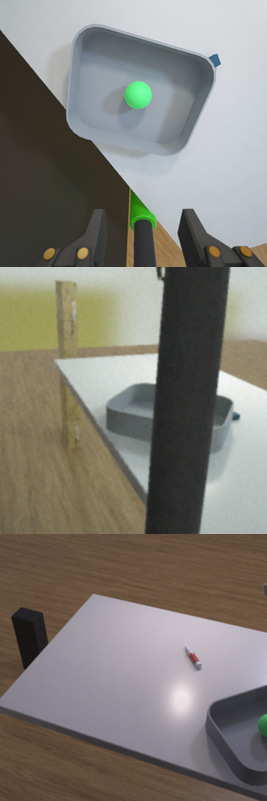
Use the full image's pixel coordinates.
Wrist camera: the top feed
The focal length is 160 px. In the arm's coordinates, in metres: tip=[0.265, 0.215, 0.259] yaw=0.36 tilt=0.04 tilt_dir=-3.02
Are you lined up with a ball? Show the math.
Ball: pixel (137, 95)
Where the gripper would land: (137, 105)
Gap right in the picture ≈ -0.001 m
Gap up in the picture ≈ 0.035 m
Picture right, in the arm's axes = (cos(yaw), sin(yaw)) = (cos(0.36), sin(0.36)) = (0.936, 0.352)
Picture up, in the arm's axes = (-sin(yaw), cos(yaw)) = (-0.352, 0.936)
Move = gap right · picture right + gap up · picture up = -0.001 · (0.936, 0.352) + 0.035 · (-0.352, 0.936) = (-0.013, 0.032) m
Goal = tip + move = (0.265, 0.215) + (-0.013, 0.032) = (0.252, 0.247) m
Distance to move = √((-0.013)² + 0.032²) = 0.035 m
Lined up (within 0.02 m)? 0.035 ≥ 0.02, so no
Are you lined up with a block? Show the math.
Block: pixel (215, 60)
Where the gripper would land: (137, 105)
Gap right in the picture ≈ 0.153 m
Gap up in the picture ≈ 0.099 m
Picture right, in the arm's axes = (cos(yaw), sin(yaw)) = (cos(0.36), sin(0.36)) = (0.936, 0.352)
Picture up, in the arm's axes = (-sin(yaw), cos(yaw)) = (-0.352, 0.936)
Move = gap right · picture right + gap up · picture up = 0.153 · (0.936, 0.352) + 0.099 · (-0.352, 0.936) = (0.108, 0.147) m
Goal = tip + move = (0.265, 0.215) + (0.108, 0.147) = (0.373, 0.362) m
Distance to move = √(0.108² + 0.147²) = 0.182 m
Lined up (within 0.02 m)? 0.182 ≥ 0.02, so no
